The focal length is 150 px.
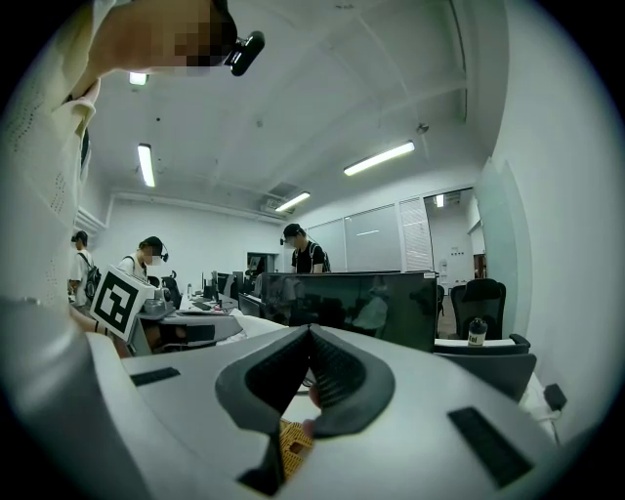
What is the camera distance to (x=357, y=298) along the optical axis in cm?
34.4

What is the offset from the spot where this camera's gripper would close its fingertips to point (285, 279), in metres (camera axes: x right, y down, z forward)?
(-0.094, 0.052, 0.442)

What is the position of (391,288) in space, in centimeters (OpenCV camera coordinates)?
(17.2, 7.9, 29.4)

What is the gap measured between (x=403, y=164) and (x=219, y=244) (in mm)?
4751

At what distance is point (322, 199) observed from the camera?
368.7 centimetres

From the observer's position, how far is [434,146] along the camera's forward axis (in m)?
1.884

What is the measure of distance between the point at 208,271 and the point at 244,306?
323.0 cm

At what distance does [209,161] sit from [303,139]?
2009mm

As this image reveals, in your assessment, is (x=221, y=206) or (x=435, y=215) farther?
(x=221, y=206)

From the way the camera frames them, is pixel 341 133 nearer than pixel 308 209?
Yes

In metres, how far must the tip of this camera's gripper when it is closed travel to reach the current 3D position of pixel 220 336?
0.126

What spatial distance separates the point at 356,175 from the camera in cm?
302.1

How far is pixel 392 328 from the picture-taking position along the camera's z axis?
274mm

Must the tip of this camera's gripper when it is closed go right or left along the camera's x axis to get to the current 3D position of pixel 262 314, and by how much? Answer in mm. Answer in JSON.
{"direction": "left", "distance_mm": 336}

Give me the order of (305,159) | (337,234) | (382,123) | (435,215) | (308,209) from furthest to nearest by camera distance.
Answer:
(308,209) → (337,234) → (305,159) → (435,215) → (382,123)

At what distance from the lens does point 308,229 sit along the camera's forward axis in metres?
4.030

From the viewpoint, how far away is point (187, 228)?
3.109 metres

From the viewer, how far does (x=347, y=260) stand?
10.416 ft

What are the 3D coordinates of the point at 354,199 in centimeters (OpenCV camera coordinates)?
(92.2, -116.0, 307.8)

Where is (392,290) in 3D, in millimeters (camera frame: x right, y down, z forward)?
(174, 83, 292)

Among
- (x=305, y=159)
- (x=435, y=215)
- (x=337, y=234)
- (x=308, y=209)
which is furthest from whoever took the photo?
(x=308, y=209)

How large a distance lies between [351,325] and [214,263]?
164.84 inches

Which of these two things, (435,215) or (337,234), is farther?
(337,234)

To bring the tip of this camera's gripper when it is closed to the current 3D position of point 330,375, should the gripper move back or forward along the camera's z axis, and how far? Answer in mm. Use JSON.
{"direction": "back", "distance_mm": 30}

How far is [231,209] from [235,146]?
5.821ft

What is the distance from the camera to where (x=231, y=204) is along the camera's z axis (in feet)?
12.243

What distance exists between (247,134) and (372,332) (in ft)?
10.164
